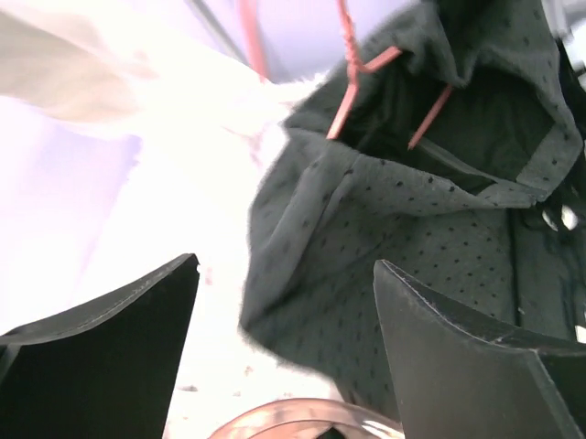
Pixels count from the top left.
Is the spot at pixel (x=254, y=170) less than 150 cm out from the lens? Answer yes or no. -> Yes
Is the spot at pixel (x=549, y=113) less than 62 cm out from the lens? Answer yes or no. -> Yes
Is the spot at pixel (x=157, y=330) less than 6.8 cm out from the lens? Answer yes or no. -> No
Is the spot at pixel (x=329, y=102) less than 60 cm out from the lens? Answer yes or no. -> Yes
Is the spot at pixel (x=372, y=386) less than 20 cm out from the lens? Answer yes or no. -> No
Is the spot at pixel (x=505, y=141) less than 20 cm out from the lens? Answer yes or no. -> No
